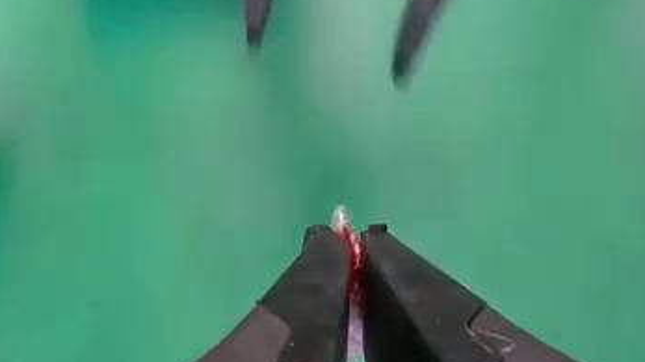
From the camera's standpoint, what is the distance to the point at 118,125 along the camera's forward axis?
1.117ft

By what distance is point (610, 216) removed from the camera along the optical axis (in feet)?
1.062

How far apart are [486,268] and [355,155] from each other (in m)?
0.091

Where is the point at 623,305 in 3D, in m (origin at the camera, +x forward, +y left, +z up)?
(0.297, -0.144, -0.059)

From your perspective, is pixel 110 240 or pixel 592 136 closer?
pixel 110 240

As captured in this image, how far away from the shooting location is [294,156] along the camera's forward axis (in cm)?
33.4

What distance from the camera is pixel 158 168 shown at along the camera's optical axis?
0.326m

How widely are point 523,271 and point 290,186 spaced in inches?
4.91

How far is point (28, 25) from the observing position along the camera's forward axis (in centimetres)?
38.0

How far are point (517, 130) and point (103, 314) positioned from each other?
245 mm

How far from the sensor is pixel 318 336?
0.067 m

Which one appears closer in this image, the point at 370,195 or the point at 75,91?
the point at 370,195

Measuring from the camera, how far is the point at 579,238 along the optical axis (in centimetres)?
31.6

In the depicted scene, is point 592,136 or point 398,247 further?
point 592,136

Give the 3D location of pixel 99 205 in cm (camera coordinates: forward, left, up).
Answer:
(31.1, 11.7, -1.3)

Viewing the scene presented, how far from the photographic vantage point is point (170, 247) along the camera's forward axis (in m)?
0.300

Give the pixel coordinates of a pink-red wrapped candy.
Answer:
(346,227)

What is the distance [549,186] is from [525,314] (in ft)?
0.254
